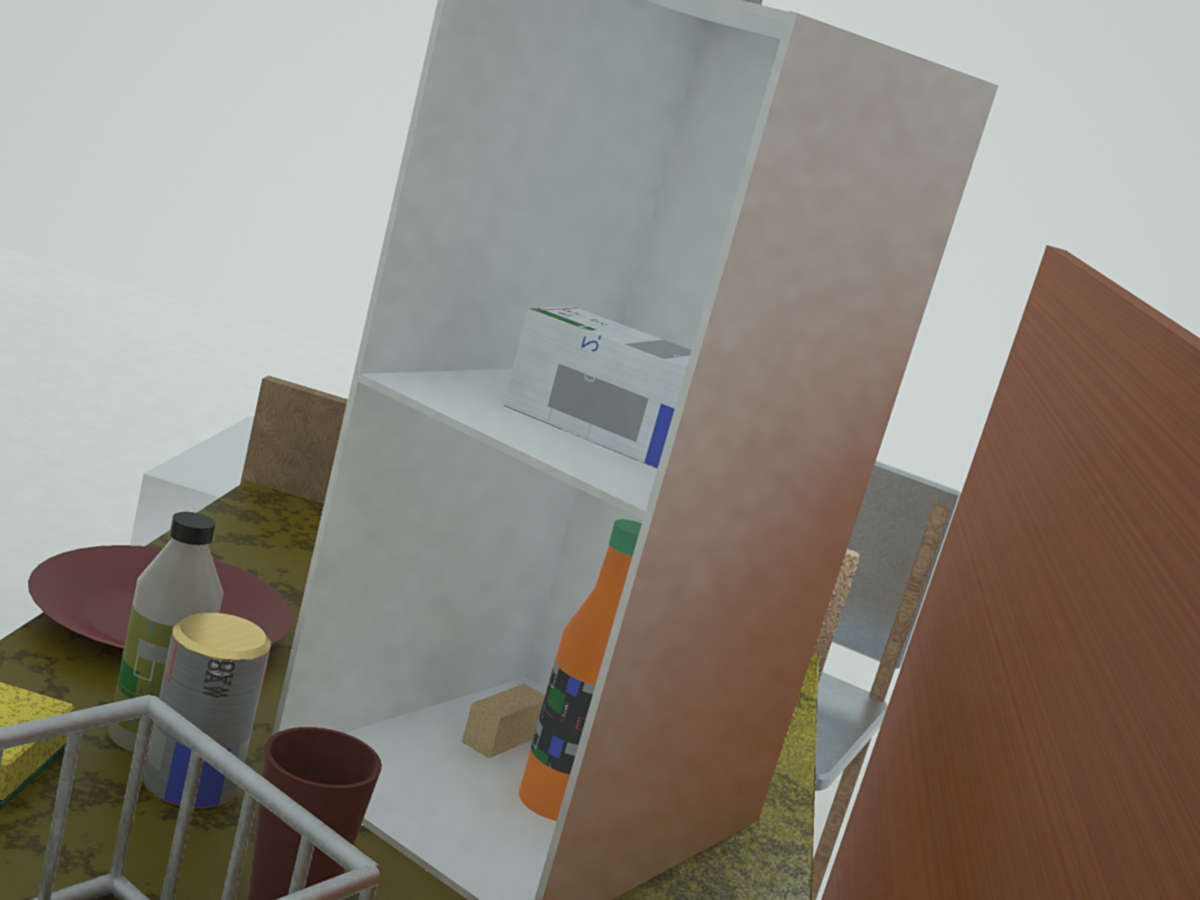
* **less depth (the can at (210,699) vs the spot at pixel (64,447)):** The can at (210,699)
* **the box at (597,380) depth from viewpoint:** 101 cm
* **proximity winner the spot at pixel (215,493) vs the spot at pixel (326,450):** The spot at pixel (326,450)
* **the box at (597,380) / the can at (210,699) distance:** 34 cm
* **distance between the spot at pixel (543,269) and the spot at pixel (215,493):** 154 cm
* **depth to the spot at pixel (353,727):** 118 cm
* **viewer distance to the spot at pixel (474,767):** 117 cm
